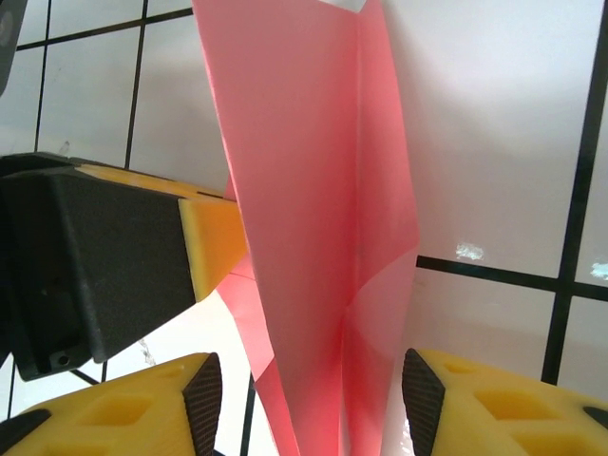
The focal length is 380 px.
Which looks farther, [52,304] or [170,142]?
[170,142]

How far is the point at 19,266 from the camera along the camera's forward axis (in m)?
0.10

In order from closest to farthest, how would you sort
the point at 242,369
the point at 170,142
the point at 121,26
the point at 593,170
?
the point at 593,170, the point at 242,369, the point at 170,142, the point at 121,26

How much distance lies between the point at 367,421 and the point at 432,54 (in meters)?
0.13

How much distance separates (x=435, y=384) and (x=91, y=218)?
92mm

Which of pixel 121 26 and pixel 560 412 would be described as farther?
pixel 121 26

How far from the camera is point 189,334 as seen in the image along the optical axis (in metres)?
0.17

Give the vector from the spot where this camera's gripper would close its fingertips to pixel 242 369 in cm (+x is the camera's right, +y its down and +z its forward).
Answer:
(-2.8, 2.3, 6.5)

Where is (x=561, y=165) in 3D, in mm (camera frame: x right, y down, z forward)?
(73, -19, 104)

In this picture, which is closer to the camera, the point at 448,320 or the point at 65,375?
the point at 448,320

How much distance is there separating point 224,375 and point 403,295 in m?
0.09

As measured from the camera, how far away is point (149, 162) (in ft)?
0.63

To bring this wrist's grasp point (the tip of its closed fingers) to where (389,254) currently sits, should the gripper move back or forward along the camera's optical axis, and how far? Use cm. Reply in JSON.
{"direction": "forward", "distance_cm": 3.2}

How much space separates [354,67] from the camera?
0.13 metres

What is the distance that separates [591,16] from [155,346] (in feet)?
0.68

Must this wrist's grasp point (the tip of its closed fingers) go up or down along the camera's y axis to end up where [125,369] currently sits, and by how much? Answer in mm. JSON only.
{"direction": "down", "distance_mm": 38}

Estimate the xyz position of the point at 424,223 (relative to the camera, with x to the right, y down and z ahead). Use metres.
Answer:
(0.039, -0.003, 0.123)

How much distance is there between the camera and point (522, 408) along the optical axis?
0.224ft

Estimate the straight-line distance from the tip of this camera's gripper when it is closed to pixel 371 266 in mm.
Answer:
48

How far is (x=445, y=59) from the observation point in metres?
0.12

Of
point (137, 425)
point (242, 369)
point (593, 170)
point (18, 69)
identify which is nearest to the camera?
point (137, 425)

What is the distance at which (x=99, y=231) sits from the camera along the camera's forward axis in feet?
0.33

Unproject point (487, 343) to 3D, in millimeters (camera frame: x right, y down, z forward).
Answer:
(56, 34, 113)

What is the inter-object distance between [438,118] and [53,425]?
12.5cm

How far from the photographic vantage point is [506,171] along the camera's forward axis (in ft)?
0.36

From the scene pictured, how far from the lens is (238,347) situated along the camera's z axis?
159 millimetres

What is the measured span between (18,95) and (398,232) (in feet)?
0.94
